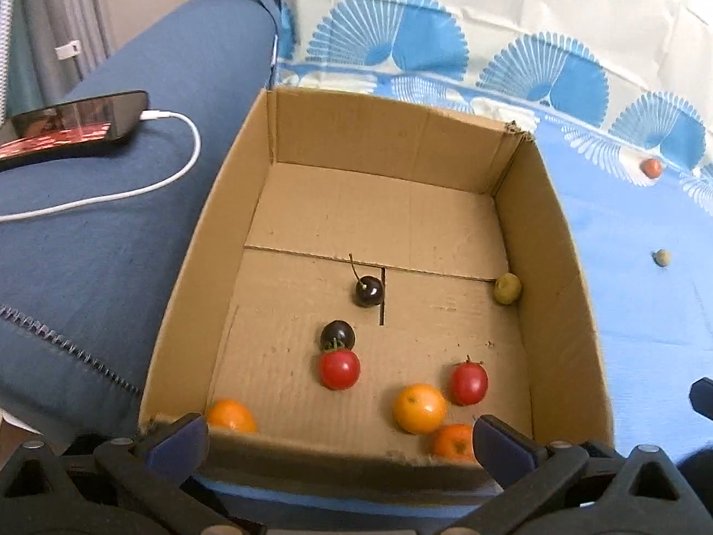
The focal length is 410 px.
**How wide must the gripper open to fit around the red cherry tomato at <337, 368>? (Unit: cm)**
3.1

**ok so the red cherry tomato at <337, 368> and the cardboard box, which one is further away from the camera in this shot**
cardboard box

